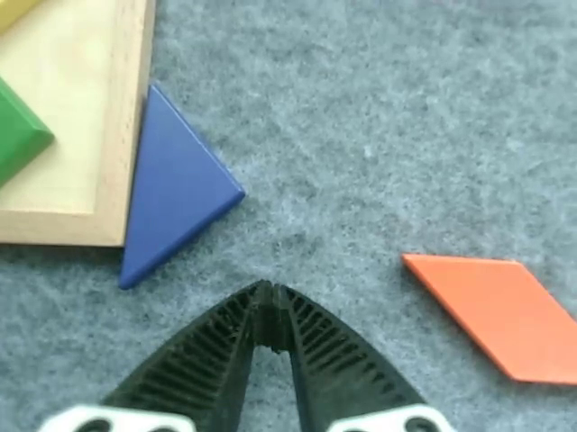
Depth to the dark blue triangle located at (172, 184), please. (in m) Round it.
0.13 meters
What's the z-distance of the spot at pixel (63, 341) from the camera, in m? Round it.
0.13 meters
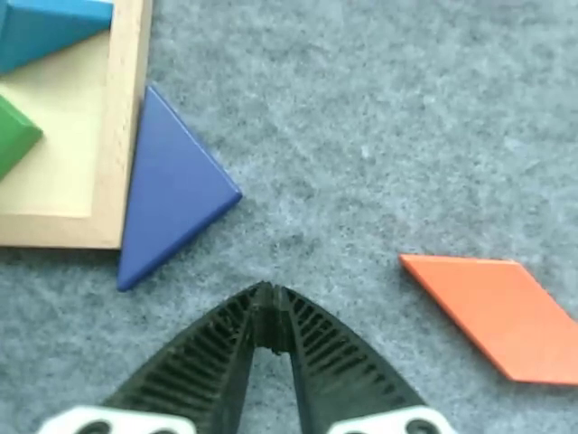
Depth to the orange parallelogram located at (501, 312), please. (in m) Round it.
0.12 meters
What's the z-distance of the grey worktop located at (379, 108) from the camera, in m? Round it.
0.14 meters
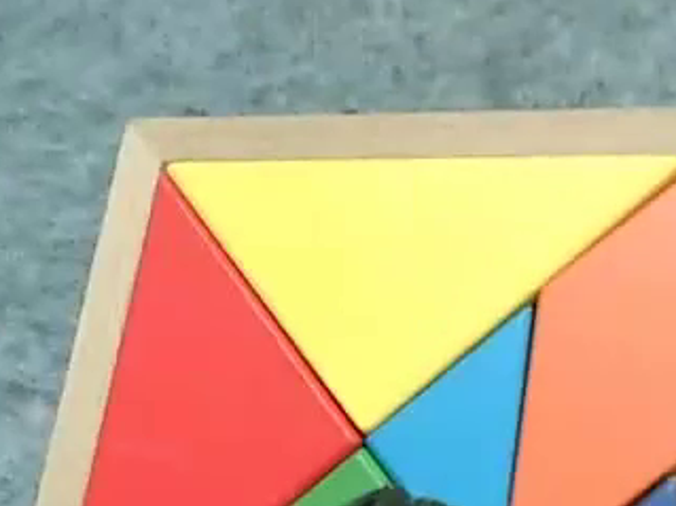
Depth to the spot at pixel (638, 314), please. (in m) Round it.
0.15 meters
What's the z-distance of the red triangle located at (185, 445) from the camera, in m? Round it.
0.17 meters
